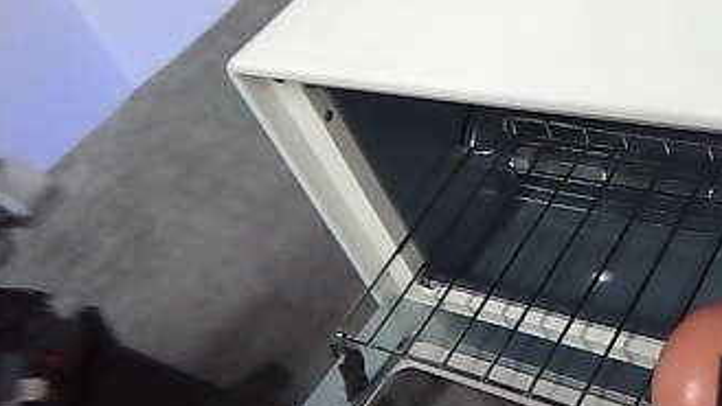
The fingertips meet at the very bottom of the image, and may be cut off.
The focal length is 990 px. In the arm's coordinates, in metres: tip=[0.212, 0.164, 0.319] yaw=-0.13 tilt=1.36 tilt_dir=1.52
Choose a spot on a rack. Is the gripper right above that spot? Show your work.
Rack: pixel (565, 242)
Spot straight below the gripper: below the image
Error right in the image ≈ -0.060 m
Error up in the image ≈ 0.337 m
Image right, in the arm's axes = (cos(yaw), sin(yaw)) = (cos(-0.13), sin(-0.13)) = (0.992, -0.130)
Image up, in the arm's axes = (-sin(yaw), cos(yaw)) = (0.130, 0.992)
Move = error right · image right + error up · image up = -0.060 · (0.992, -0.130) + 0.337 · (0.130, 0.992) = (-0.016, 0.342) m
Goal = tip + move = (0.212, 0.164) + (-0.016, 0.342) = (0.196, 0.506) m
Length of the move = √((-0.016)² + 0.342²) = 0.342 m
Lined up (within 0.02 m)? 0.342 ≥ 0.02, so no
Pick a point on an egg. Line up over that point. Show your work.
Egg: pixel (720, 330)
Spot straight below the gripper: below the image
Error right in the image ≈ 0.014 m
Error up in the image ≈ 0.185 m
Image right, in the arm's axes = (cos(yaw), sin(yaw)) = (cos(-0.13), sin(-0.13)) = (0.992, -0.130)
Image up, in the arm's axes = (-sin(yaw), cos(yaw)) = (0.130, 0.992)
Move = error right · image right + error up · image up = 0.014 · (0.992, -0.130) + 0.185 · (0.130, 0.992) = (0.038, 0.182) m
Goal = tip + move = (0.212, 0.164) + (0.038, 0.182) = (0.250, 0.346) m
Length of the move = √(0.038² + 0.182²) = 0.186 m
Lined up before moving (within 0.02 m)? 0.186 ≥ 0.02, so no
